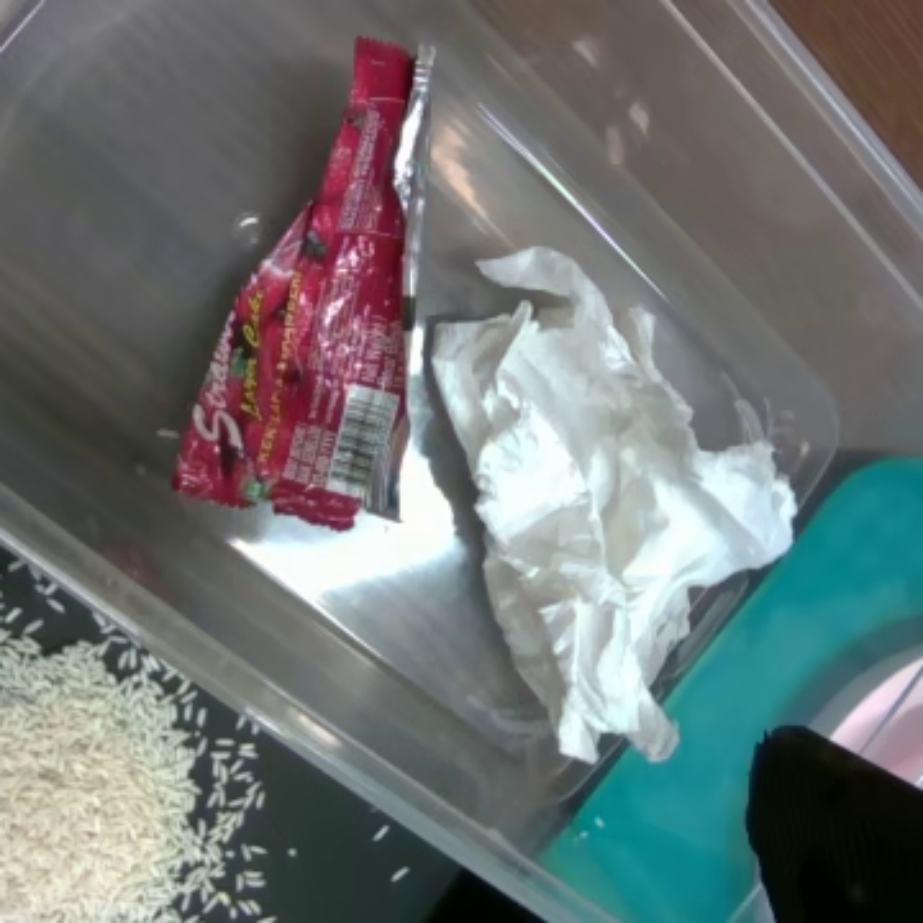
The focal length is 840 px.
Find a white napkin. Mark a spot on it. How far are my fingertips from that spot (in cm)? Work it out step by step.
Where the fingertips would meet: at (347, 758), depth ≈ 9.5 cm
White napkin: at (624, 514), depth ≈ 26.0 cm
Ahead = object depth - fingertip depth = 26.0 - 9.5 = 16.5 cm
Right of the fingertips ≈ 8.5 cm
Down from the fingertips ≈ -1.8 cm
Distance = √(ahead² + right² + down²) = √(16.5² + 8.5² + (-1.8)²) = 18.6 cm
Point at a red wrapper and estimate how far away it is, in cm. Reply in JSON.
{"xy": [293, 434], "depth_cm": 24.9}
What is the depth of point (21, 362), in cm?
25.0
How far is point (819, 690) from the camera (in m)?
0.328
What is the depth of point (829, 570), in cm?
32.3
